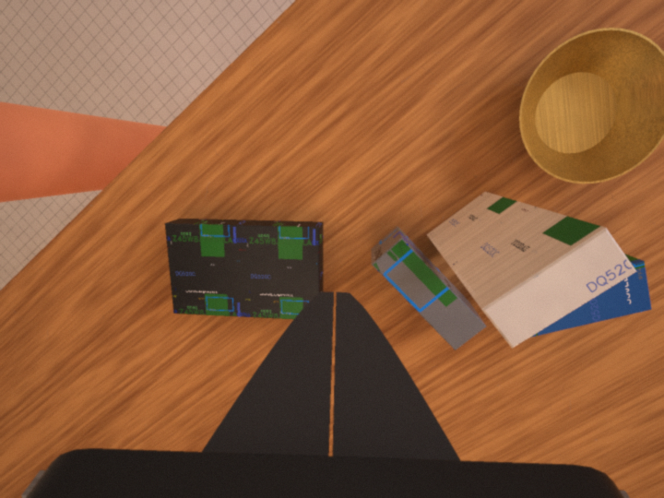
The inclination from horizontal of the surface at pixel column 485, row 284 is 90 degrees.
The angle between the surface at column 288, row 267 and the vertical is 90 degrees.
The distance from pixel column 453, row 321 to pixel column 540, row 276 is 120 millimetres.
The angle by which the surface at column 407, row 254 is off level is 0 degrees.
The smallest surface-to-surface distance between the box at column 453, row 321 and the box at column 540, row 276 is 10 millimetres.
